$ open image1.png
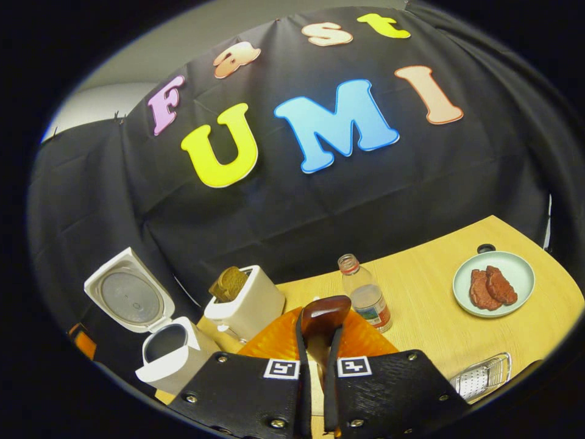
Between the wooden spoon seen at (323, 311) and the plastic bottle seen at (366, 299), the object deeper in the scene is the plastic bottle.
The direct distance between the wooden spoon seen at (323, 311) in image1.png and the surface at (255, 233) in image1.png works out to 67.3cm.
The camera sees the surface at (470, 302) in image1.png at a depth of 23.3cm.
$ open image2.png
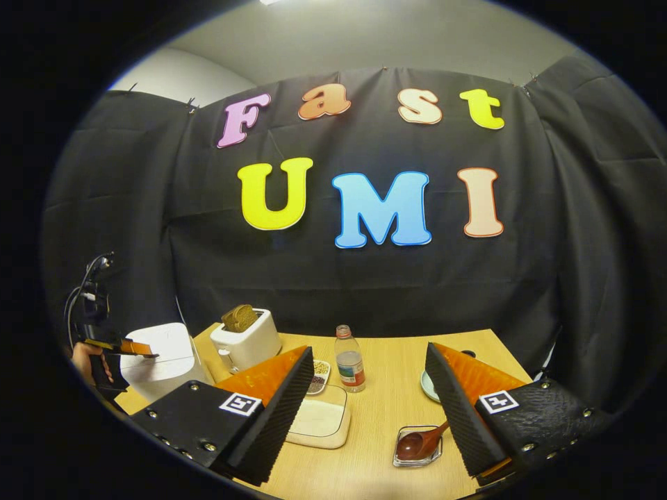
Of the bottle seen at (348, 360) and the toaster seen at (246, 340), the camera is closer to the bottle.
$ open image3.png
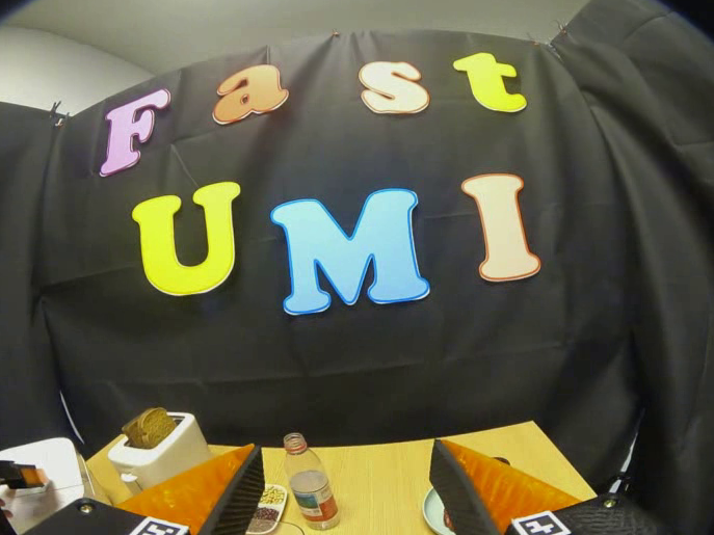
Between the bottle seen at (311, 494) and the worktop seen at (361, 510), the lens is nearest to the bottle.
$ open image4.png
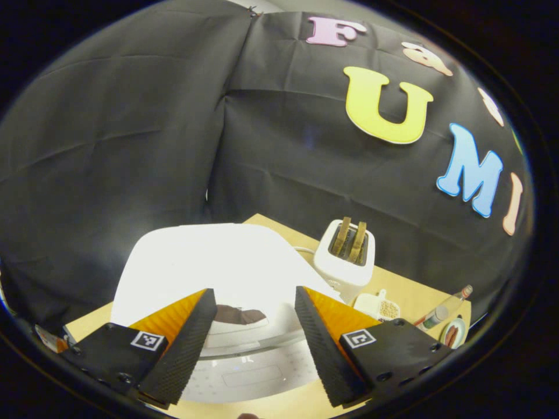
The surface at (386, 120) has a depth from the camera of 52.6cm.
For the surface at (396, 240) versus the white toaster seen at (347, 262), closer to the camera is the white toaster seen at (347, 262).
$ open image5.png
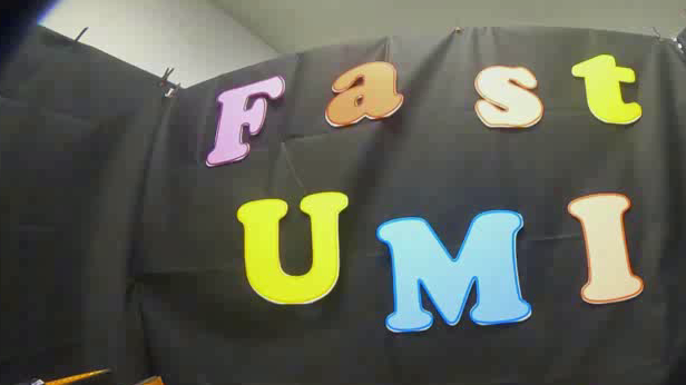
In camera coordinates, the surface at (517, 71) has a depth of 91.9cm.
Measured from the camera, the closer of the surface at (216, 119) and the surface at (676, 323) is the surface at (676, 323).
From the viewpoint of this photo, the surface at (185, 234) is 106.1cm away.
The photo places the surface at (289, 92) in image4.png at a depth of 62.5cm.
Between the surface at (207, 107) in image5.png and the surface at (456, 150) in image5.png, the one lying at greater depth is the surface at (207, 107) in image5.png.
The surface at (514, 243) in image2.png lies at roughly 64.4cm from the camera.
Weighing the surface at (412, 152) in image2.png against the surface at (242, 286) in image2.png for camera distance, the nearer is the surface at (412, 152) in image2.png.
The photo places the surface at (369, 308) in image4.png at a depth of 43.0cm.
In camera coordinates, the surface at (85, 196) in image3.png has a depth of 77.5cm.
